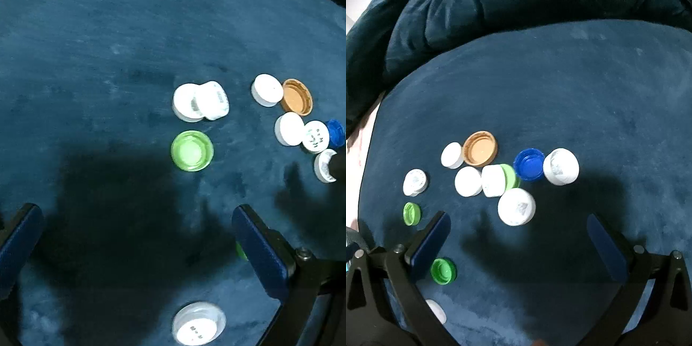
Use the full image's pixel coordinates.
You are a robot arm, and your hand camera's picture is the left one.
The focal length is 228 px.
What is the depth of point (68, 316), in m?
0.129
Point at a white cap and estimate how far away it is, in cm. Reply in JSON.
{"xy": [198, 325], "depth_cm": 12.0}
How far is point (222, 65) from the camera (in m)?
0.190
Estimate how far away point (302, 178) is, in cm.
16.3
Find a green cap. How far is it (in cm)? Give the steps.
Position in the image: (191, 151)
Endpoints: (170, 151), (213, 151)
Apparent size = 213 − 170 = 43 px
Physical size ≈ 3.2 cm
Depth = focal length × physical size ÷ apparent size = 228 × 3.2 ÷ 43 = 17.0 cm
